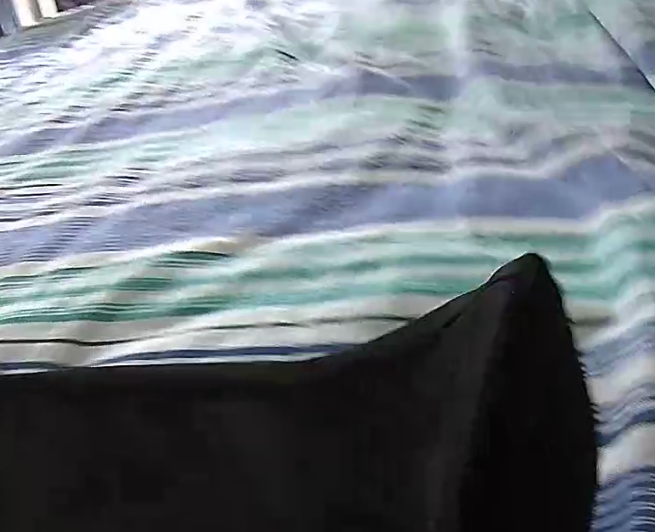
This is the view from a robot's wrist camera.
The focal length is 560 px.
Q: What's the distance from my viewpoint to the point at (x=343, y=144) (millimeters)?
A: It's roughly 383 mm from the lens.
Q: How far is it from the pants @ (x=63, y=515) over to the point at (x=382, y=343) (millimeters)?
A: I'd say 139 mm.
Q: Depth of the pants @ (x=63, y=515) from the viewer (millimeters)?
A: About 179 mm.
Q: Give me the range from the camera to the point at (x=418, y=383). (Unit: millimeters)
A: Looks like 180 mm.
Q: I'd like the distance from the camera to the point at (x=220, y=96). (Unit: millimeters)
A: Its depth is about 537 mm.
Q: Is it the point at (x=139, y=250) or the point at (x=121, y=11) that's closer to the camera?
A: I'd say the point at (x=139, y=250).
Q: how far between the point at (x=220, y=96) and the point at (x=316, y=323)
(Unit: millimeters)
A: Close to 376 mm.
